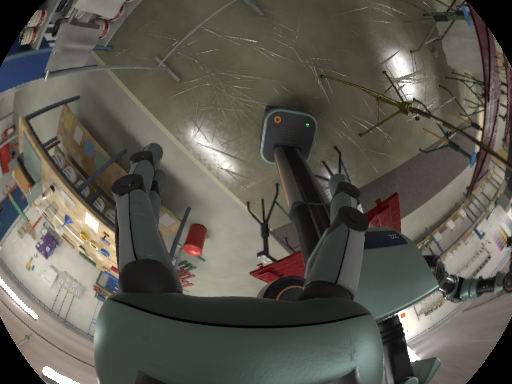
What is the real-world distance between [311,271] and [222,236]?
237.2 centimetres

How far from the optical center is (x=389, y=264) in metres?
0.27

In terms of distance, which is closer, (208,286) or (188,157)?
(188,157)

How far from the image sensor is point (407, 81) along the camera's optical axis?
105.3 cm

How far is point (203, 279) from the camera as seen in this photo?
3158 mm

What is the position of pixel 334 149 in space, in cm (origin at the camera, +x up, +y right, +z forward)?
(43.0, 79.4, 157.7)

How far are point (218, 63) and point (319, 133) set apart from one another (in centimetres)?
110.6

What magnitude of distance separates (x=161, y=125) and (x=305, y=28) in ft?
5.17

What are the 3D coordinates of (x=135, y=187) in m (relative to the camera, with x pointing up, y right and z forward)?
(0.002, -0.054, 0.063)

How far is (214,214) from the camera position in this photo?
2.06m

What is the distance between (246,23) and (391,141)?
190.7 cm

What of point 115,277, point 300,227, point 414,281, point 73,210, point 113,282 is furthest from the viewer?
point 113,282

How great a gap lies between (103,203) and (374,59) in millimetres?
3496

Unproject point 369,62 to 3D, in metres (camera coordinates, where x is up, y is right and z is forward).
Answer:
(1.215, 1.065, 1.029)

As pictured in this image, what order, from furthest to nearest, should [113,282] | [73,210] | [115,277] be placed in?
[113,282], [115,277], [73,210]

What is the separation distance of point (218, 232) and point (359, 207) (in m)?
1.82

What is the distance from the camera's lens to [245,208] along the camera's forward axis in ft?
6.59

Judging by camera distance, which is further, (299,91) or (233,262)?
(233,262)

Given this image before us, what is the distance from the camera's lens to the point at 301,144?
4.277 feet

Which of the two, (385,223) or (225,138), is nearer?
(385,223)

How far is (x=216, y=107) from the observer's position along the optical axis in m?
1.34

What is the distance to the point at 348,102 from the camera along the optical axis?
129.4cm

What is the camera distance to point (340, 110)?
53.01 inches
